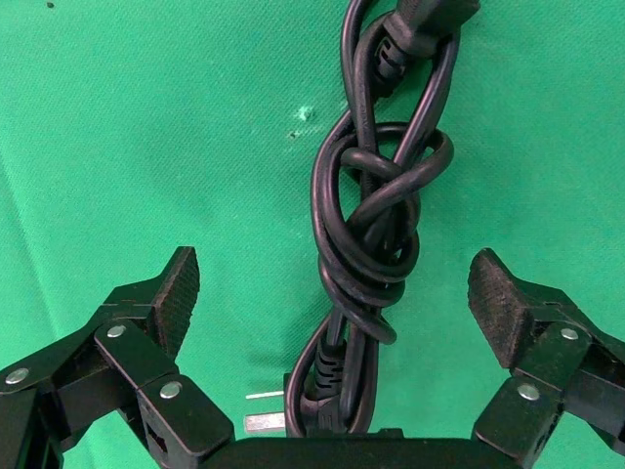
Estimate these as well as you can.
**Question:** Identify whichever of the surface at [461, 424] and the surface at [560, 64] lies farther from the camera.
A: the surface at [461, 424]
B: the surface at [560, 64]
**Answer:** A

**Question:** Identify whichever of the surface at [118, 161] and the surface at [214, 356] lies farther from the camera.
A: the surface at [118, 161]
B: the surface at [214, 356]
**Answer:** B

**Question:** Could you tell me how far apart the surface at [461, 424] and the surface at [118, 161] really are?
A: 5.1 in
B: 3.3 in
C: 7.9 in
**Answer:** C

